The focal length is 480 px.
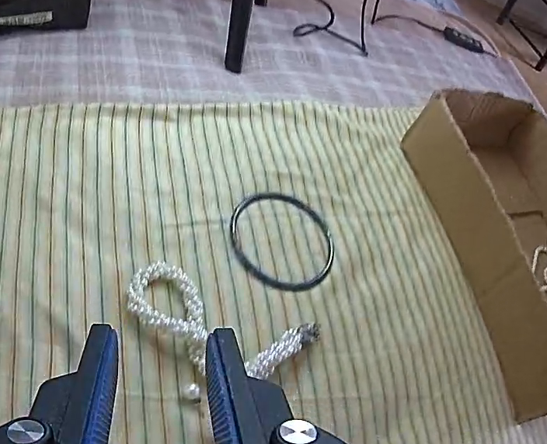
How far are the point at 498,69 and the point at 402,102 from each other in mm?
269

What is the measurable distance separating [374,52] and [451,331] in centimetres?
31.9

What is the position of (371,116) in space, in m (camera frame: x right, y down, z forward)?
(0.089, -0.092, 0.411)

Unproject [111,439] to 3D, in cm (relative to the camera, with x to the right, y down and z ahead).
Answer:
(-7.2, 10.4, 19.9)

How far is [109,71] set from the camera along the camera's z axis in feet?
1.107

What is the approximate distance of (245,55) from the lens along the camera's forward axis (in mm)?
413

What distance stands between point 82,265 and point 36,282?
0.027 metres

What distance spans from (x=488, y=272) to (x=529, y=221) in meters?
0.136

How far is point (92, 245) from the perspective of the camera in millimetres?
253

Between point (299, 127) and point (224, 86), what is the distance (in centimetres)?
6.8

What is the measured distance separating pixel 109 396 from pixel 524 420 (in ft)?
1.019

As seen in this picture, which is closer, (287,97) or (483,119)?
(287,97)

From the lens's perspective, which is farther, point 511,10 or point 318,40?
point 511,10

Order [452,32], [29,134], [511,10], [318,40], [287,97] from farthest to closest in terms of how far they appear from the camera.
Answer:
1. [511,10]
2. [452,32]
3. [318,40]
4. [287,97]
5. [29,134]

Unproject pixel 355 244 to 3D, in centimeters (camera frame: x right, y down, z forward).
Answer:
(5.6, 1.5, 32.2)

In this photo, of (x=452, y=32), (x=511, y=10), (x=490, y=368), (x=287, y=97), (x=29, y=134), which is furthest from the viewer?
(x=511, y=10)

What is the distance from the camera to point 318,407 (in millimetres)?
247

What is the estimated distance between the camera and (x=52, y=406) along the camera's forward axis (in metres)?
0.081

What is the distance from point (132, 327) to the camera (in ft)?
0.771

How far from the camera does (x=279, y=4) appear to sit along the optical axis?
493 mm

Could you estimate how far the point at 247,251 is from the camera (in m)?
0.287

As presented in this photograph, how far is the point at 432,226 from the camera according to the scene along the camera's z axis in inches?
14.19

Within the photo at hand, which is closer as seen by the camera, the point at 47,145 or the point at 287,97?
the point at 47,145
